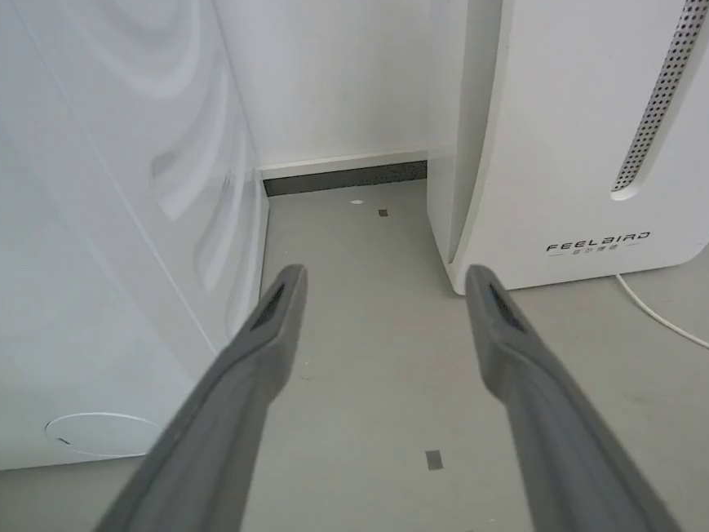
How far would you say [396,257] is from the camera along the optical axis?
678 mm

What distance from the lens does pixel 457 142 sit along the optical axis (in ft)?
1.444

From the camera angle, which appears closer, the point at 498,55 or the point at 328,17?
the point at 498,55

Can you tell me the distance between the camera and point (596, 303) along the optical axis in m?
0.561

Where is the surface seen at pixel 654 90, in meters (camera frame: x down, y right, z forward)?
(-0.171, 0.292, 0.363)

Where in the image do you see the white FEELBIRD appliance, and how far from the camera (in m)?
(592,127), 0.377 m

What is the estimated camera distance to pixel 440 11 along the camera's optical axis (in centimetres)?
42.8

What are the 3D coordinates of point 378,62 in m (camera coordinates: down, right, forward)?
(-0.343, 0.041, 0.665)

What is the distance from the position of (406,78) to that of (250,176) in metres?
0.320

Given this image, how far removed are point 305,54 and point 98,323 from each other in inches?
21.37

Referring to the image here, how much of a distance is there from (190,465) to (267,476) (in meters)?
0.454

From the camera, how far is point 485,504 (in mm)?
415

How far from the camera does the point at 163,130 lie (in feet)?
1.201

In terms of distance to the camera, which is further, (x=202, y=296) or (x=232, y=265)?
(x=232, y=265)

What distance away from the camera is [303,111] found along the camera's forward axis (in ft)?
2.380

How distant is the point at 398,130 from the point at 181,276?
1.730ft

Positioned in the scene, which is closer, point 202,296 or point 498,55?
point 498,55

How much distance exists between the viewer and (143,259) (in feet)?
0.986
